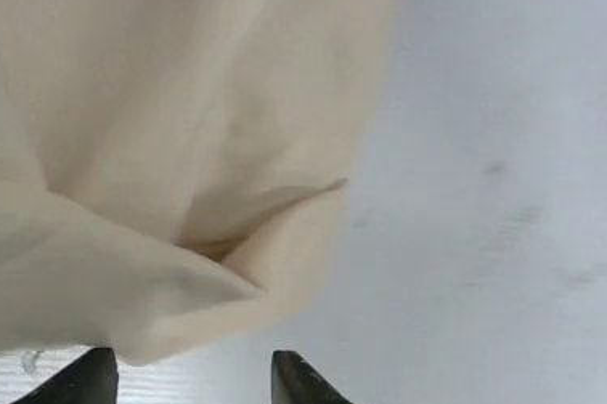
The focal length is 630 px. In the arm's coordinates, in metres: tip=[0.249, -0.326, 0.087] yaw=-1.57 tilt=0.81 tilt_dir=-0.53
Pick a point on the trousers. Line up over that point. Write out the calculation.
Trousers: pixel (29, 143)
Spot straight below the gripper: (108, 303)
Error right in the picture ≈ -0.021 m
Error up in the picture ≈ 0.053 m
Picture right, in the arm's axes = (cos(yaw), sin(yaw)) = (cos(-1.57), sin(-1.57)) = (0.001, -1.000)
Picture up, in the arm's axes = (-sin(yaw), cos(yaw)) = (1.000, 0.001)
Move = error right * picture right + error up * picture up = -0.021 * (0.001, -1.000) + 0.053 * (1.000, 0.001) = (0.053, 0.021) m
New position = tip + move = (0.249, -0.326) + (0.053, 0.021) = (0.302, -0.305) m
Distance to move = sqrt(0.053^2 + 0.021^2) = 0.057 m
Lined up already (within 0.02 m)? 0.057 >= 0.02, so no
